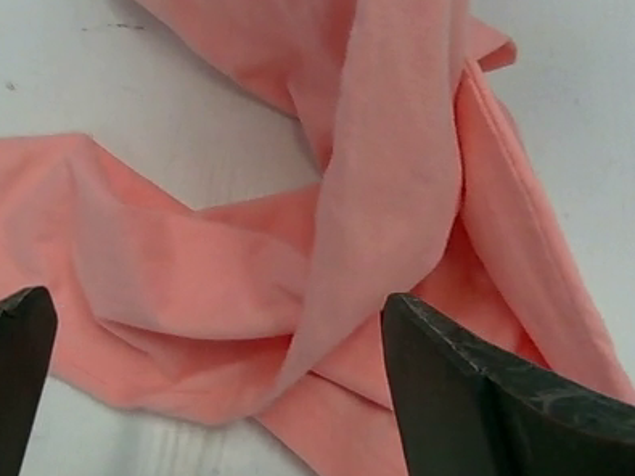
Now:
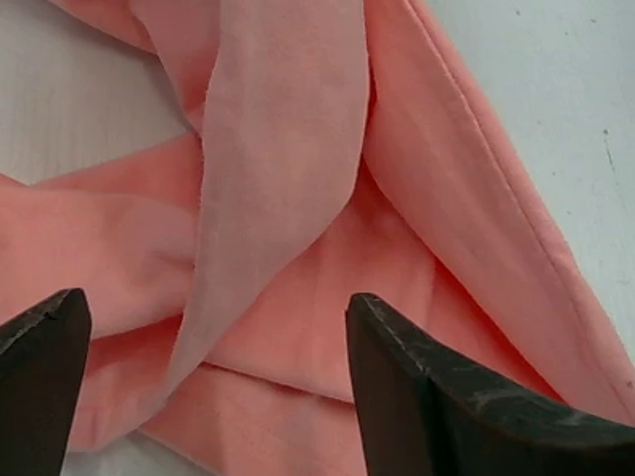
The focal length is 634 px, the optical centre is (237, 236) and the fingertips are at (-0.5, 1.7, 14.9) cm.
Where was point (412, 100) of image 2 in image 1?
[491, 191]
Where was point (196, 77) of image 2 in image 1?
[327, 147]
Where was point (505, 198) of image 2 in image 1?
[556, 285]
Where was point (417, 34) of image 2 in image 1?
[494, 142]
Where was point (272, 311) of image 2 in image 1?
[368, 340]
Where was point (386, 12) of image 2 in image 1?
[473, 121]
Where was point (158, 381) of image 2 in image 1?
[271, 382]
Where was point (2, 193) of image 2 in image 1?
[173, 219]
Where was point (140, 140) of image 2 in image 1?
[283, 184]
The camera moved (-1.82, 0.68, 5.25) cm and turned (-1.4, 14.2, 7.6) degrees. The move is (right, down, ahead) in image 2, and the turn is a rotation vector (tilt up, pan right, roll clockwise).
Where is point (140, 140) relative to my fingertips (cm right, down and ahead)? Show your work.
Same point in image 1: (283, 184)
Lens distortion: small
Without the rotation = (283, 184) rotated by (1.4, -14.2, -7.6) degrees = (116, 172)
Shift in y = 172 - 140 = 32 px
Pixels from centre = 172 - 236 = -64 px
Depth = (focal length × move down - pixels from centre × move ahead) / shift = (634 × 0.68 - (-64) × 5.25) / 32 = (431.12 - (-336)) / 32 = 767.12 / 32 = 24.0 cm
Right of the camera = (x - centre x) × depth / focal length = (140 - 237) × 24.0 / 634 = -3.7 cm
Down from the camera = (y - centre y) × depth / focal length = (140 - 236) × 24.0 / 634 = -3.6 cm
Offset = (right, down, depth) - fingertips = (-3.7, -3.6, 24.0) - (-0.5, 1.7, 14.9) = (-3.2, -5.3, 9.1) cm
Would the fingertips close on that exact spot? no
